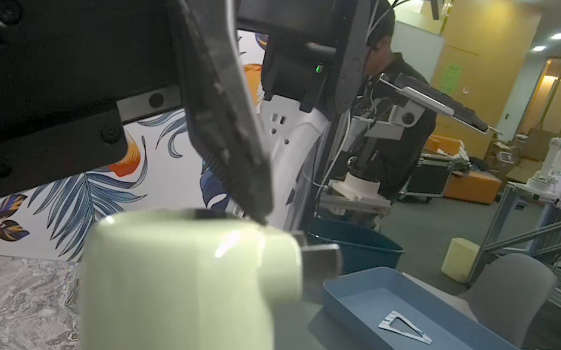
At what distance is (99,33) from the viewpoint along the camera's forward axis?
12.0 cm

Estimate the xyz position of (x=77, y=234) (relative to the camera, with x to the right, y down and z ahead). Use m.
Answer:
(-0.377, 0.103, 0.676)

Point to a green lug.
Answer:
(281,262)

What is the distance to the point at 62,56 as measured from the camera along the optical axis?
0.383ft

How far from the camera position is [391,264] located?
97.8cm

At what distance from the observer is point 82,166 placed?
0.137m

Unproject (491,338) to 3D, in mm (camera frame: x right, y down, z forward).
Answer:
(317, 243, 745)

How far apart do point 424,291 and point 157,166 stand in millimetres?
539

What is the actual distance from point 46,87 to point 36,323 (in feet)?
1.576

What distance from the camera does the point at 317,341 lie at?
2.204 feet

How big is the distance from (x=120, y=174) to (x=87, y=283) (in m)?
0.656

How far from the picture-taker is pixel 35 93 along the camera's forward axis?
117 millimetres

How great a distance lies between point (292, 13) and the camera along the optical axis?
1.131 ft

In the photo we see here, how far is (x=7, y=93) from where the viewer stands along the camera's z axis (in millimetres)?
111
